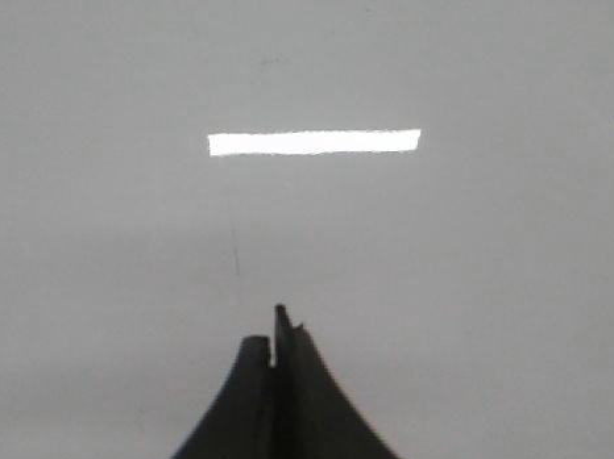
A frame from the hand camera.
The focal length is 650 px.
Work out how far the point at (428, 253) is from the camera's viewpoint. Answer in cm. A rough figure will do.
Maybe 32 cm.
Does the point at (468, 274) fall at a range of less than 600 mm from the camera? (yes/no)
yes
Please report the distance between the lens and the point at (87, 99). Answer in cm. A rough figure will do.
Estimated at 31 cm.
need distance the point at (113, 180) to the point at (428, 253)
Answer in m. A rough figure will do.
Roughly 0.16 m in a straight line.
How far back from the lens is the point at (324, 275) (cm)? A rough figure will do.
Somewhere near 32 cm.
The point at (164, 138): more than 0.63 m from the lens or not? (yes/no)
no
